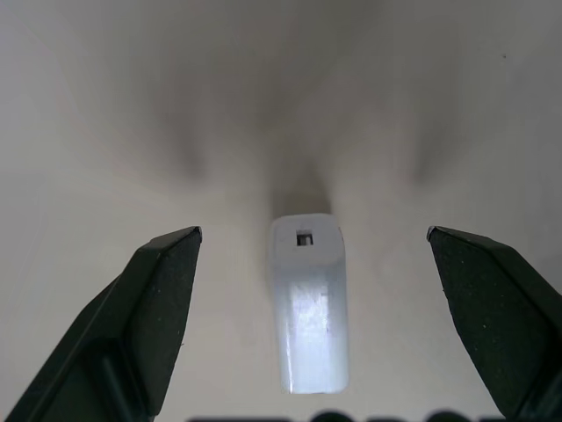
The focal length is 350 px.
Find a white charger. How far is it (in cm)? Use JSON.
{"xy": [306, 309], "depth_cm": 10.2}
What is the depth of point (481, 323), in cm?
7.7
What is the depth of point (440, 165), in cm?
12.0
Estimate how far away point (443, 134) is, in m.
0.12
